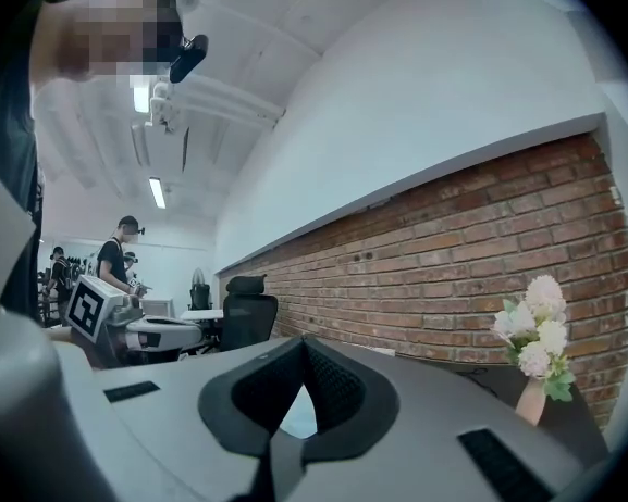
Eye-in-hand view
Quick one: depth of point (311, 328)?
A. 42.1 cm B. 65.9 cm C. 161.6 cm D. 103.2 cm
D. 103.2 cm
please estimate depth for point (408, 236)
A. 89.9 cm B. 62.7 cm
B. 62.7 cm
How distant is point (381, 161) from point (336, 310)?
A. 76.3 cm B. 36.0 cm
A. 76.3 cm
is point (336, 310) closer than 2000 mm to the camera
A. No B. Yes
B. Yes
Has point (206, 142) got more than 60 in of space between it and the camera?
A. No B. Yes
B. Yes
